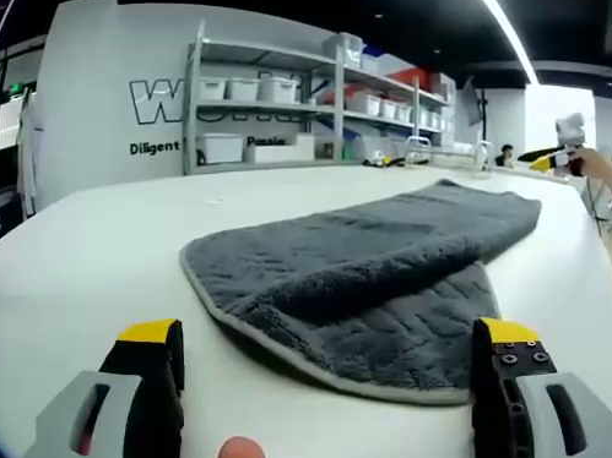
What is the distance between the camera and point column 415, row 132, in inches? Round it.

approximately 131in

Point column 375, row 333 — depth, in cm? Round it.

approximately 13cm

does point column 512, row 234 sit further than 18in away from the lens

no

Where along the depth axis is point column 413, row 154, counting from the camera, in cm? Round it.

approximately 141cm

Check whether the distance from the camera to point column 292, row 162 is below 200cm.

no

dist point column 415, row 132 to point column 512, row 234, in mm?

approximately 3639mm

